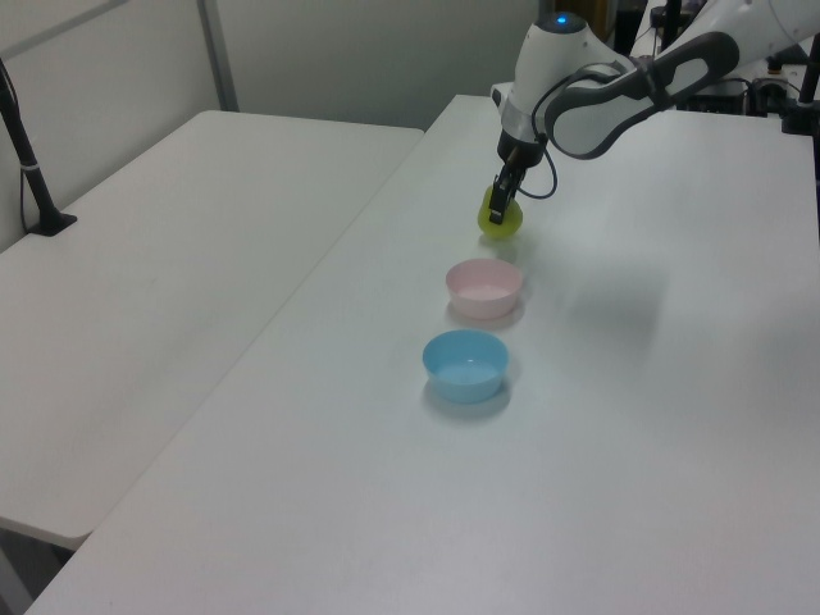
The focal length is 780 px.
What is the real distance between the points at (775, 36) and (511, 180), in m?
0.43
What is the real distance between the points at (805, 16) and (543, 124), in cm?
37.2
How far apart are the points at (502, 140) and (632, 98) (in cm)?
26.8
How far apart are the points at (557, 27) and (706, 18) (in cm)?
20.2
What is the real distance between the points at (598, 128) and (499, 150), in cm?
23.8
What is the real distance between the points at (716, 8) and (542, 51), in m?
0.23
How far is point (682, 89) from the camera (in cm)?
96.0
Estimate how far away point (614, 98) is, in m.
0.99
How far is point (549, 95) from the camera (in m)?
1.12
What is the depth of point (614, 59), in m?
1.08
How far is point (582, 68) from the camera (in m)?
1.09
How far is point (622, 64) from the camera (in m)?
1.08
